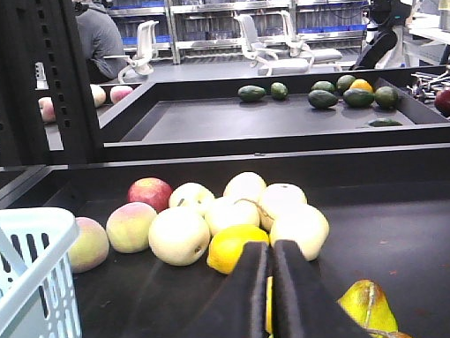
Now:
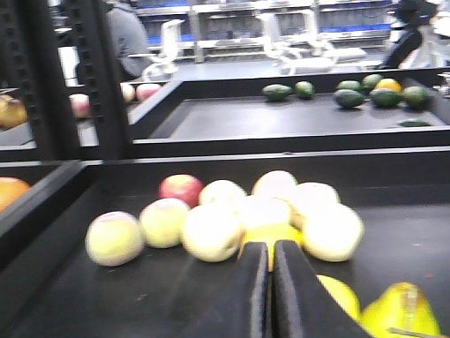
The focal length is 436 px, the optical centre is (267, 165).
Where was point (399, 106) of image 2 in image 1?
[371, 106]
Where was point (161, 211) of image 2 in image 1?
[129, 215]
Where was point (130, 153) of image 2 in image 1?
[99, 157]
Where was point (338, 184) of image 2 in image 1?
[307, 184]
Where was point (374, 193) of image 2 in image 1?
[344, 193]
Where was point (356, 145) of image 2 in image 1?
[327, 145]
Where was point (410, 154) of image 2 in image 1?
[378, 154]
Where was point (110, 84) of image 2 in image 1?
[77, 86]
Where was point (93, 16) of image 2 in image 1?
[59, 17]
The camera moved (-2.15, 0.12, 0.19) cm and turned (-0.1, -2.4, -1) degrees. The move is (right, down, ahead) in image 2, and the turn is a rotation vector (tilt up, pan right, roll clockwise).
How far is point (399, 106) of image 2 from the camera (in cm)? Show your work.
In image 1: (371, 106)
Lens distortion: small
With the camera's turn undone = (371, 106) rotated by (0.1, 2.4, 1) degrees = (392, 107)
Disparity in x = 392 - 399 = -7 px, too small to triangulate
Estimated depth ~ 136.6 cm
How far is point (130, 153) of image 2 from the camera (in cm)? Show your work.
In image 1: (99, 157)
Lens distortion: small
With the camera's turn undone = (99, 157) rotated by (0.1, 2.4, 1) degrees = (120, 154)
Disparity in x = 120 - 130 = -10 px
Pixels from centre = 120 - 267 = -147 px
Depth = (focal length * move right - pixels from centre * move ahead) / disparity = (436 * (-2.15) - (-147) * 0.19) / (-10) = (-937.4 - (-27.93)) / (-10) = -909.47 / (-10) = 90.9 cm
